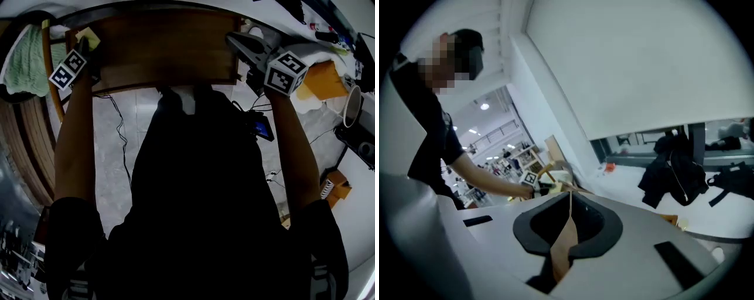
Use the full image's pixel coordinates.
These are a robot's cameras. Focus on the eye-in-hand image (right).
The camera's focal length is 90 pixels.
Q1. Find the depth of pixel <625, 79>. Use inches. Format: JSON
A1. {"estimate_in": 14.5}

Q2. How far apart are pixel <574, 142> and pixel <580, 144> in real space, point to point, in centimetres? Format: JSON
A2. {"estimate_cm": 7.1}

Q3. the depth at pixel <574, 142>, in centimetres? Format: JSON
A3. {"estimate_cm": 89.9}

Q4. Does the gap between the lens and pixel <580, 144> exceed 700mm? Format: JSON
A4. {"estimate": true}

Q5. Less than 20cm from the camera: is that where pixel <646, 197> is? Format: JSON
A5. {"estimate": false}

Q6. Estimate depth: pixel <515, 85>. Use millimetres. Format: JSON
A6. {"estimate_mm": 1417}

